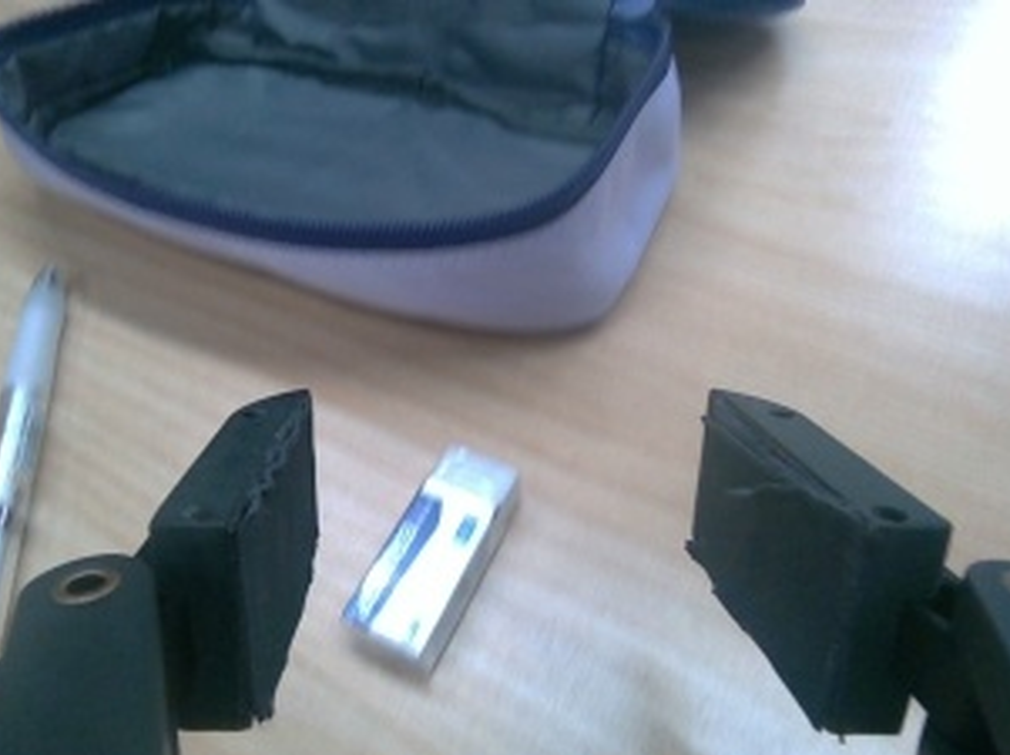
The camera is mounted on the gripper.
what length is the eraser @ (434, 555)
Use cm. Probably 4.4 cm.
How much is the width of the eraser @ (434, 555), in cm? My estimate is 2.0 cm.
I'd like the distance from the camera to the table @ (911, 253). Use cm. That's 19.3 cm.
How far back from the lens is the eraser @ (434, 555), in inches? Maybe 5.6 in.
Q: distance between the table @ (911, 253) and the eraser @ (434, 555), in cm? Roughly 15.3 cm in a straight line.
